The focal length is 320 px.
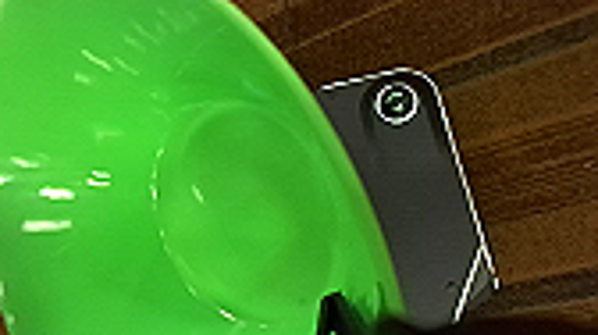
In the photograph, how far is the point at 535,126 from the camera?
632mm

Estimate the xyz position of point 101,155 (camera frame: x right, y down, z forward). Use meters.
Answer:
(-0.103, -0.006, 0.168)

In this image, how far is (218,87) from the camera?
149mm

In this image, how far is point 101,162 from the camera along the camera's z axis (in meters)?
0.168

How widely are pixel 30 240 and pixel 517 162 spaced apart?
0.743m

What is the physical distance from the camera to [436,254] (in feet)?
1.452

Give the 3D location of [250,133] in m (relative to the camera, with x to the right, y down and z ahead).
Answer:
(-0.024, -0.017, 0.162)

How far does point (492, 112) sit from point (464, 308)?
1.357 ft

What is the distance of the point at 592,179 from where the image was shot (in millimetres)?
600

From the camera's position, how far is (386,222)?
0.463 meters

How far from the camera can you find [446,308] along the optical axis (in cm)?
43.0

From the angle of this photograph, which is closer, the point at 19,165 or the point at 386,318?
the point at 386,318

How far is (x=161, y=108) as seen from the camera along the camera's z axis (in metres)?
0.165

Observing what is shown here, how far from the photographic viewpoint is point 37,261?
0.161m

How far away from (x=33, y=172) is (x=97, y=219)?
0.037 metres

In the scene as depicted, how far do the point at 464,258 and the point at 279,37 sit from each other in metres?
0.654

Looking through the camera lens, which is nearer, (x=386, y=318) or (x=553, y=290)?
(x=386, y=318)

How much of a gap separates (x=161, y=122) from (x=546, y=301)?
29.54 inches

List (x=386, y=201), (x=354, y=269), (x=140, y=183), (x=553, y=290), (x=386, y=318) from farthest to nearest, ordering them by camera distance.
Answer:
1. (x=553, y=290)
2. (x=386, y=201)
3. (x=140, y=183)
4. (x=354, y=269)
5. (x=386, y=318)

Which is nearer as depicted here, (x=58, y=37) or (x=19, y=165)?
(x=58, y=37)

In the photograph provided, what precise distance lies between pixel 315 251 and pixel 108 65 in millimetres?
129

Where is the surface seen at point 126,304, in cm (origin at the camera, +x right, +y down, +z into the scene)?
(-8.9, 7.1, 16.6)

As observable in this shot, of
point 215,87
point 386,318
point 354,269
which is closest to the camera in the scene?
point 386,318
